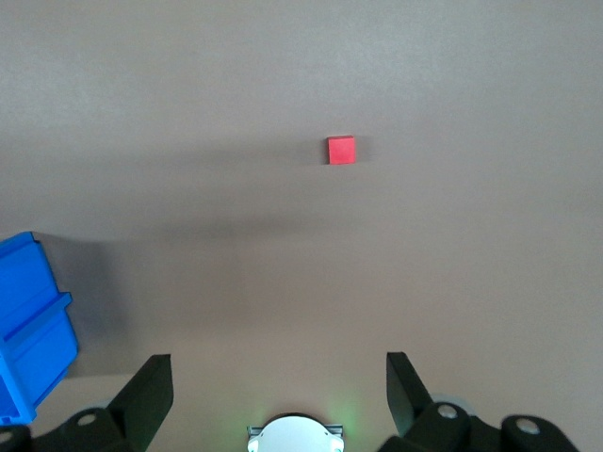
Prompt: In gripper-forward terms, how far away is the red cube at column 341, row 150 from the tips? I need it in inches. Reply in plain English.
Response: To be level with the red cube at column 341, row 150, the gripper must still advance 14.0 in.

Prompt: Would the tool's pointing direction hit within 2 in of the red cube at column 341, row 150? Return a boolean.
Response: False

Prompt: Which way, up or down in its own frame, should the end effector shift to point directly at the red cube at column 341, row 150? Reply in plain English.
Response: For pointing at the red cube at column 341, row 150, the required vertical shift in the tool frame is up.

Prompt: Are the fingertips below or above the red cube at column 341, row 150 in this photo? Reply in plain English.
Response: The fingertips appear below the red cube at column 341, row 150 in the photo.

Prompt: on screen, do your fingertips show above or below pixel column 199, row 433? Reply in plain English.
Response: The fingertips appear above pixel column 199, row 433 in the photo.

